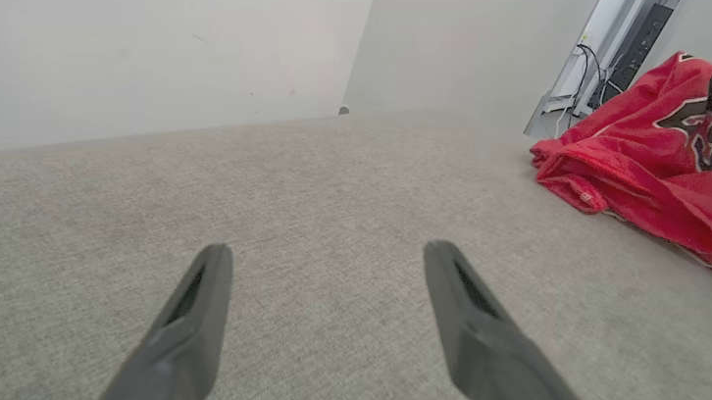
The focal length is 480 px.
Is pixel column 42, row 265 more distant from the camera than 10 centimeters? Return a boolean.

True

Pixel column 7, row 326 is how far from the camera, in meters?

0.155 meters

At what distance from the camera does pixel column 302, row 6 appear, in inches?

21.2 inches

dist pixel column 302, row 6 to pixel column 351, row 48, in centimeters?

11.5 centimeters

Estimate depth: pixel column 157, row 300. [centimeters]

18.1 centimeters

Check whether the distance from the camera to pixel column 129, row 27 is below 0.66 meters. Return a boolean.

True

